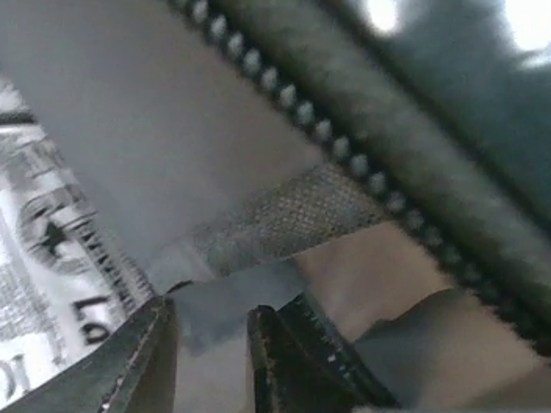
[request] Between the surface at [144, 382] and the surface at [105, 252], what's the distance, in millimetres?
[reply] My estimate is 276 millimetres.
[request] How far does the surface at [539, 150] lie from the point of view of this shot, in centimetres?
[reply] I'd say 9.5 centimetres.
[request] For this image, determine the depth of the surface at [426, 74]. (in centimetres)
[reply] Somewhere near 9.6 centimetres.
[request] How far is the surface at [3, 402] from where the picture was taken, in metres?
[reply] Approximately 0.281 metres.
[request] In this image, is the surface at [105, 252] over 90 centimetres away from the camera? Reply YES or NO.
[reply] NO
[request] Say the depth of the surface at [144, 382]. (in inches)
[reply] The camera is 4.2 inches from the surface at [144, 382].
